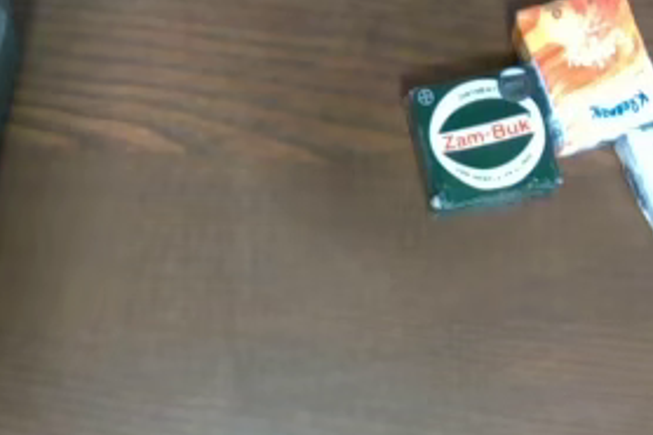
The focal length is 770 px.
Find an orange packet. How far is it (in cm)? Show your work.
Location: (576, 34)
Opposite edges: (545, 84), (643, 45)
Size in pixels = sqrt((643 - 545)**2 + (84 - 45)**2) = 105 px
True size ~ 5.0 cm
Depth = focal length * true size / size in pixels = 770 * 5.0 / 105 = 36.7 cm
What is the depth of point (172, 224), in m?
0.40
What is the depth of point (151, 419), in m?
0.39
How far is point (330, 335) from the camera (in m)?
0.39
